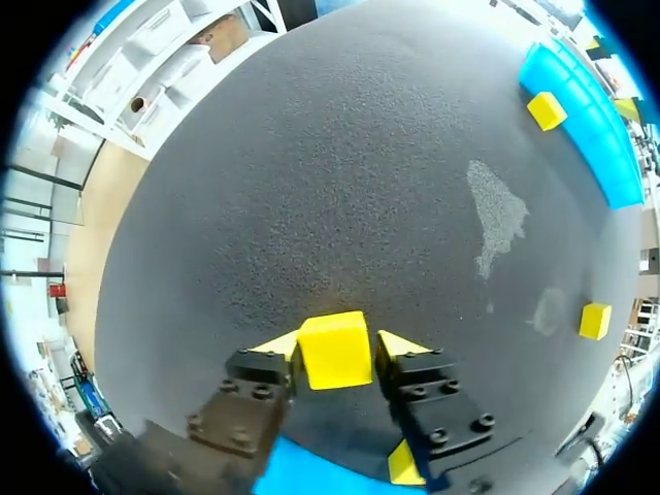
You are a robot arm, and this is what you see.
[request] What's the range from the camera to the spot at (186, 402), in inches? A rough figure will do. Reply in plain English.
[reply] From the lens, the spot at (186, 402) is about 5in away.
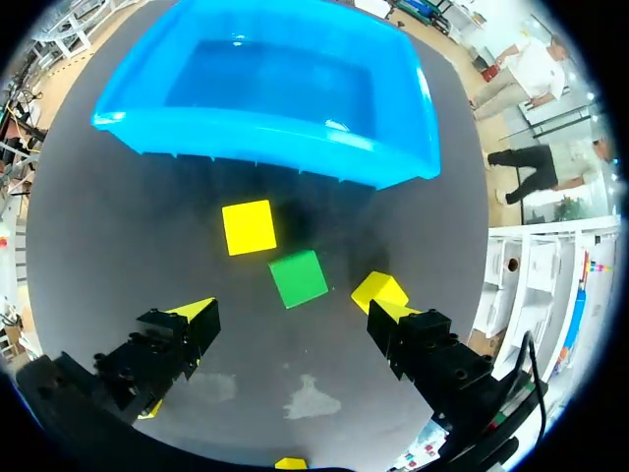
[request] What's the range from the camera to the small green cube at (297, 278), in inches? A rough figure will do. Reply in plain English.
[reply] From the lens, the small green cube at (297, 278) is about 5in away.
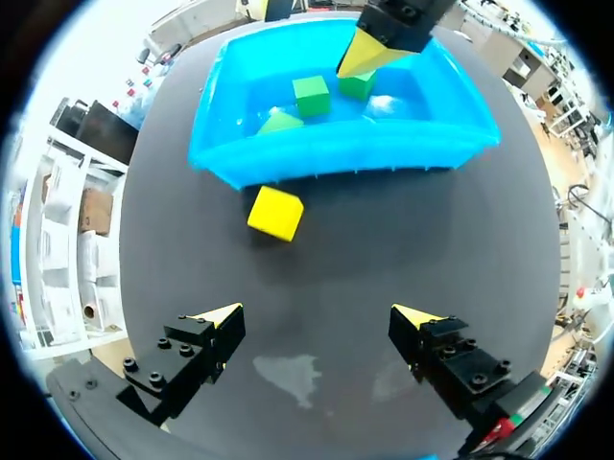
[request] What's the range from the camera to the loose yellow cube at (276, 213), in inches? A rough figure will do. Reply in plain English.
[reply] From the lens, the loose yellow cube at (276, 213) is about 6in away.
